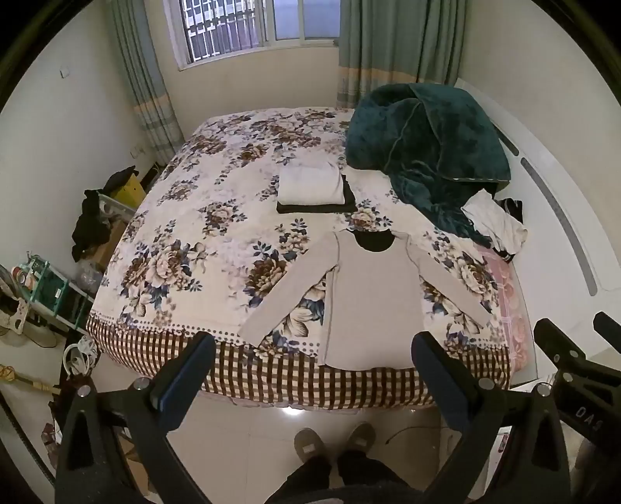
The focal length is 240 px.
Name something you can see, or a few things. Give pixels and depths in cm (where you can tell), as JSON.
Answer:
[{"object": "dark green blanket", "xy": [427, 143], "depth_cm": 79.6}, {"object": "folded white garment", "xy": [312, 184], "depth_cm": 81.2}, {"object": "white headboard", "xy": [559, 216]}]

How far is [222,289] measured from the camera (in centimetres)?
65.0

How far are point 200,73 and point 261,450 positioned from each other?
2.412m

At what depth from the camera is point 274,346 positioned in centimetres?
56.1

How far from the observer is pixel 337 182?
0.817m

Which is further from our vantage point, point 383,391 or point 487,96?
point 487,96

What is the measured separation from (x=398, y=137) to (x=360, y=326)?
76.9cm

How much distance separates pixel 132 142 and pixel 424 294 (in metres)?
2.283

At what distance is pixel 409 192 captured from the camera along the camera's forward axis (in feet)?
2.662

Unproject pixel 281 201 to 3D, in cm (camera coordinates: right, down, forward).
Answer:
(-10.9, -20.5, 80.2)

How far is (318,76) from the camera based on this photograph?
130.8 cm

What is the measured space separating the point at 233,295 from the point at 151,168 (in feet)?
5.971

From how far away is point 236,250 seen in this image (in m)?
0.720

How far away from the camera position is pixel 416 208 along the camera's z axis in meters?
0.803

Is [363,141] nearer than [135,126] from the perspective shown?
Yes

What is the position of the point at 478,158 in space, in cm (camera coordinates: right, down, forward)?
(64.4, -39.9, 70.6)

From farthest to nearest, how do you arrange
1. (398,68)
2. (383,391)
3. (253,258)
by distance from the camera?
1. (398,68)
2. (253,258)
3. (383,391)

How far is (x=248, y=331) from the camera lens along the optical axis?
58.0 cm
